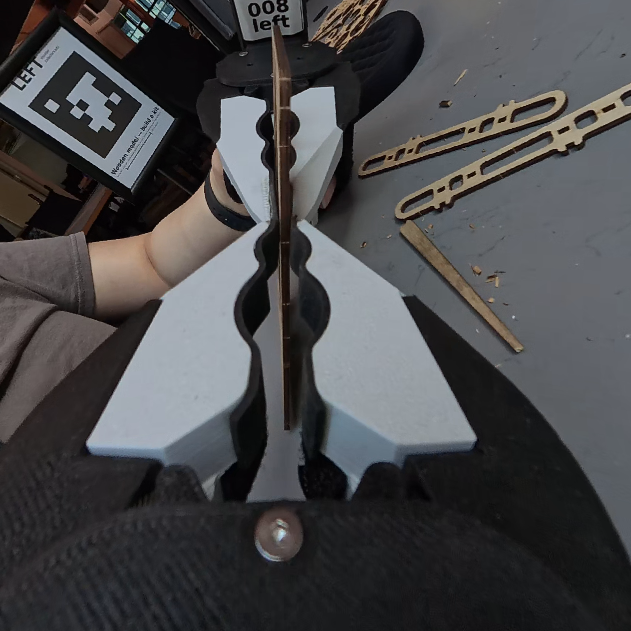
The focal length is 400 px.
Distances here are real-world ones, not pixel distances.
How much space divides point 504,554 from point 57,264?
0.456m

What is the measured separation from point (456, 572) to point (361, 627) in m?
0.013

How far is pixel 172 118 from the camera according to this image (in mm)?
809

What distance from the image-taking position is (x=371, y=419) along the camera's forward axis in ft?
0.237

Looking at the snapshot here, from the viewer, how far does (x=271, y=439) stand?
21.9 centimetres

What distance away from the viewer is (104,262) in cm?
41.9

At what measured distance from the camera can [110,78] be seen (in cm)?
71.8

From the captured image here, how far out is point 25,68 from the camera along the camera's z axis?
621 millimetres

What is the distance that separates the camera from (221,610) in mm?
49

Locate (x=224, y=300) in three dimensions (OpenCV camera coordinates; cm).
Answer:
(-2.2, -0.5, 9.4)

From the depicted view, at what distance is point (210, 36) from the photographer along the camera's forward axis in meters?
0.693

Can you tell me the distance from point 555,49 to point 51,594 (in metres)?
0.276

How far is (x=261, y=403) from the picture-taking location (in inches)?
3.27

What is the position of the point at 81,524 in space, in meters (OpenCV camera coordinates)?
(-0.032, 0.028, 0.058)

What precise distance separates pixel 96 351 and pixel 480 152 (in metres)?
0.203

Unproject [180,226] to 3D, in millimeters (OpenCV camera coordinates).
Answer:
(-143, -96, 399)
